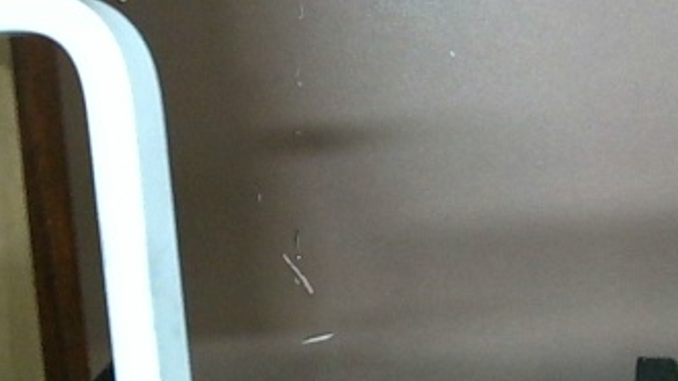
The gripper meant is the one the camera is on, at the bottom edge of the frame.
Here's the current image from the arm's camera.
**The white handle seen at (x=107, y=50), left or right of the fingertips, and how much? In cm, please. Answer in JSON. Positive means right.**
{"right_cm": -4.5}

**What is the depth value of the white handle seen at (x=107, y=50)? In cm, please. Answer in JSON.**
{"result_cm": 12.6}

